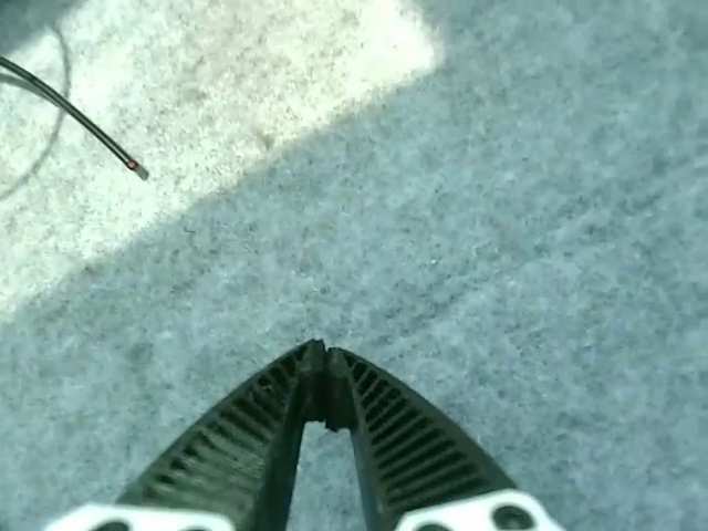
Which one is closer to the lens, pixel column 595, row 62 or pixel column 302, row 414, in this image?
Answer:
pixel column 302, row 414
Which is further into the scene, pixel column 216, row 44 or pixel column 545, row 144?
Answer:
pixel column 216, row 44
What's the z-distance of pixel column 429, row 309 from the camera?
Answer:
0.152 m
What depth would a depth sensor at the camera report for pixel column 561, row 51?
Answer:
0.160 m
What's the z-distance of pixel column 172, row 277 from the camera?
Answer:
0.174 m
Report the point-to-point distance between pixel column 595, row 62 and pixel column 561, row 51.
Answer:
0.011 m
